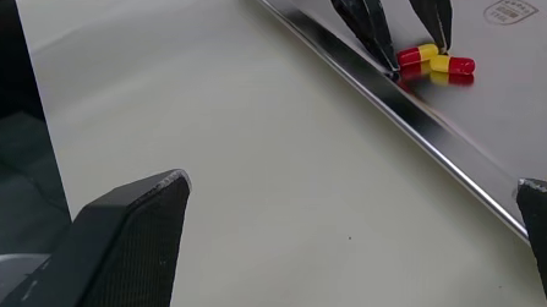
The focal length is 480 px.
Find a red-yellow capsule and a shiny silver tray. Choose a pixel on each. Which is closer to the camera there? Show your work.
Red-yellow capsule: at (419, 54), depth: about 21.2 cm
Shiny silver tray: at (497, 142), depth: about 17.9 cm
Compare the depths: 17.9 < 21.2
Closer to the camera: shiny silver tray
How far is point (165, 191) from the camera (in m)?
0.086
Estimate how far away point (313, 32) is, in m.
0.219
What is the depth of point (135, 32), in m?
0.299
